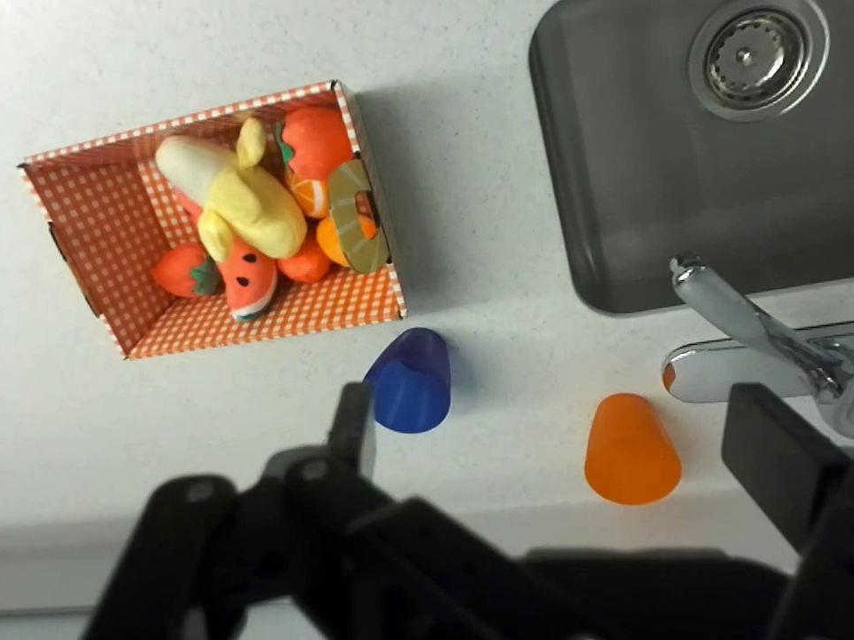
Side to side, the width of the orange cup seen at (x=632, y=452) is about 73 mm.
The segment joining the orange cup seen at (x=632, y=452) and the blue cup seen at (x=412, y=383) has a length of 207 mm.
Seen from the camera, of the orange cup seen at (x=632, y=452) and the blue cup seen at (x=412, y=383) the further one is the blue cup.
